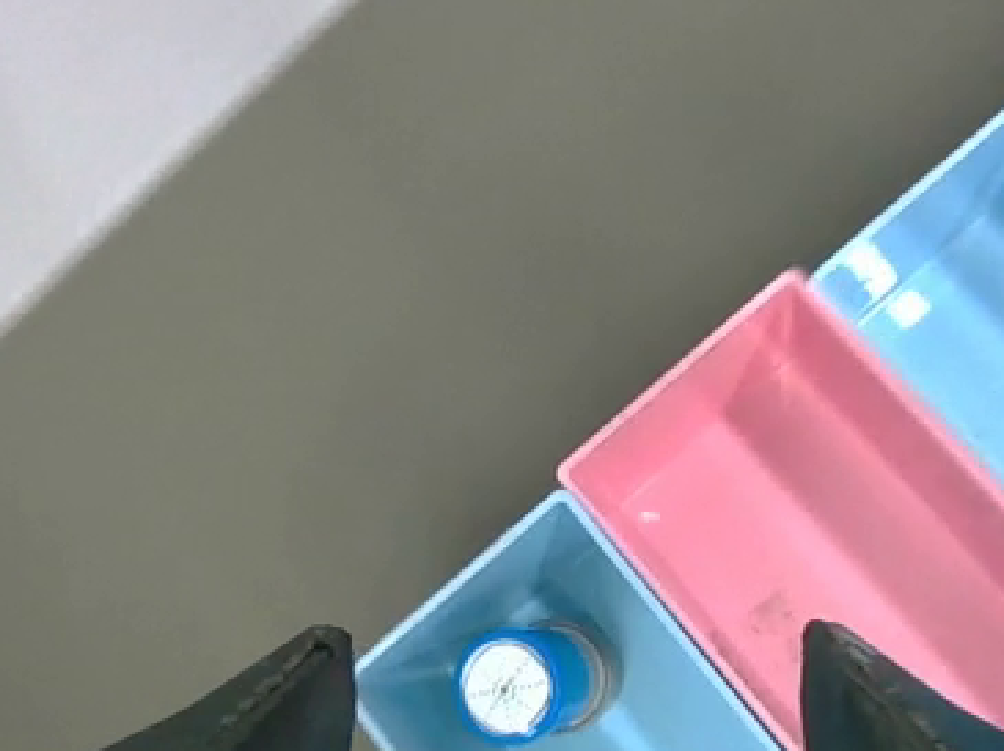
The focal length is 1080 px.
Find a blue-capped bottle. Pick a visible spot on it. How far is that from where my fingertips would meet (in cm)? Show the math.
Where the fingertips would meet: pixel (571, 651), depth ≈ 14.9 cm
Blue-capped bottle: pixel (535, 683), depth ≈ 25.4 cm
Ahead = object depth - fingertip depth = 25.4 - 14.9 = 10.5 cm
Right of the fingertips ≈ -0.8 cm
Down from the fingertips ≈ 2.1 cm
Straight-line distance = √(ahead² + right² + down²) = √(10.5² + (-0.8)² + 2.1²) = 10.7 cm
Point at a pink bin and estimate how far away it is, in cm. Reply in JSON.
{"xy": [779, 485], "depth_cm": 31.4}
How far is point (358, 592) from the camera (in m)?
0.337
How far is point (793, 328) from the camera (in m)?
0.280
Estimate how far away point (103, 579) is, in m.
0.354
